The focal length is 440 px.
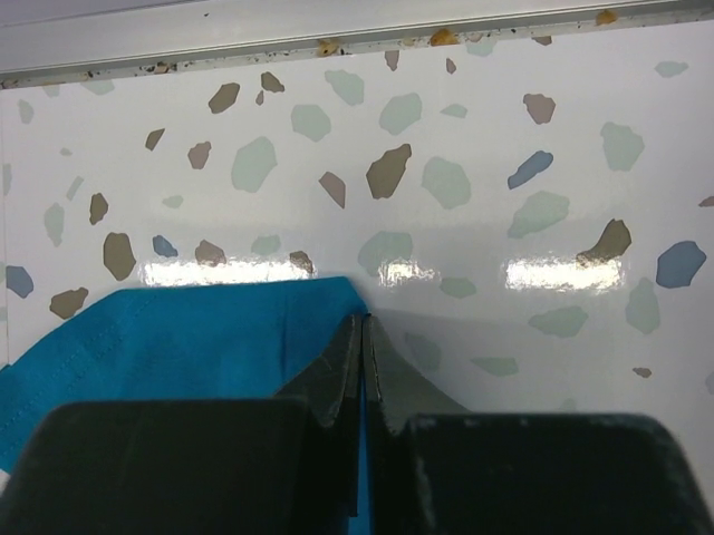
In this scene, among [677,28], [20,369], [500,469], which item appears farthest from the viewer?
[20,369]

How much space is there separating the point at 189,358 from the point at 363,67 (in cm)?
12.2

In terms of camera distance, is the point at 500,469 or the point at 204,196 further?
the point at 204,196

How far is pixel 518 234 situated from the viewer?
14.3 cm

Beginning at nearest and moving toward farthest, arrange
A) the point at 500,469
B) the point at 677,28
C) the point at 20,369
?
the point at 500,469 → the point at 677,28 → the point at 20,369

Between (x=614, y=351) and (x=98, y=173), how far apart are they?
19.9 cm

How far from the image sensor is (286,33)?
6.58 inches

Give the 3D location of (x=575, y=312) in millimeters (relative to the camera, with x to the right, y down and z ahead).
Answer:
(67, 12, 140)

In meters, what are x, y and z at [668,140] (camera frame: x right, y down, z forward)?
(0.093, -0.041, 0.134)

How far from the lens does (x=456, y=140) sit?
0.478 feet

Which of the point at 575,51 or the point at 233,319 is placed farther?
the point at 233,319

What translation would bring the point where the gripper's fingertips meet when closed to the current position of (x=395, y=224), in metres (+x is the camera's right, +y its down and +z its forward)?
(0.011, -0.035, 0.001)

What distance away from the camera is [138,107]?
6.62 inches

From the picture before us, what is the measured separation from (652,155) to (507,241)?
51 millimetres

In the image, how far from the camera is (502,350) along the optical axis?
14.5 cm

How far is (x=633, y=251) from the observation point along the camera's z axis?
136 millimetres

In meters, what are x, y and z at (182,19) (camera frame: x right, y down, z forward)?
(-0.074, -0.103, 0.176)

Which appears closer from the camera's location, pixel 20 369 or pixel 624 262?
pixel 624 262

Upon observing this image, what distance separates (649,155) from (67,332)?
0.699 ft

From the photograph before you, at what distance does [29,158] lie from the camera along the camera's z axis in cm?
17.9

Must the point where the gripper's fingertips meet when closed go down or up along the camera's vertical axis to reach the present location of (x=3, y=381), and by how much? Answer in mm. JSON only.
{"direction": "down", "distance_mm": 23}

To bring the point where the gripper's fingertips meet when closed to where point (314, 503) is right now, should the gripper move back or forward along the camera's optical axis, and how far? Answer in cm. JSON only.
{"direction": "back", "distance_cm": 9.9}

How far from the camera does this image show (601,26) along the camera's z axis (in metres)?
0.144

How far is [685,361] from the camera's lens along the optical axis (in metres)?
0.134

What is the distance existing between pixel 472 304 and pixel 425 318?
0.053 ft

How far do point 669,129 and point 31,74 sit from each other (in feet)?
0.814

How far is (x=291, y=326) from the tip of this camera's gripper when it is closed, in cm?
2.7
